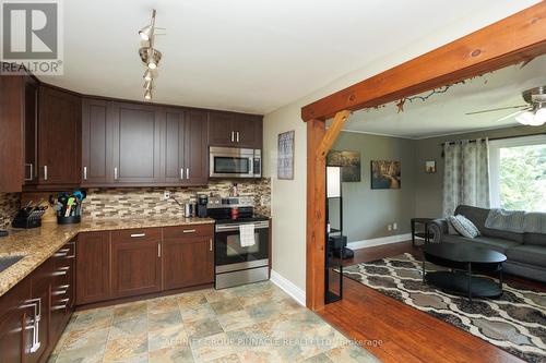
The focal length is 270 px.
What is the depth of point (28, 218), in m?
2.719
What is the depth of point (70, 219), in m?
3.013
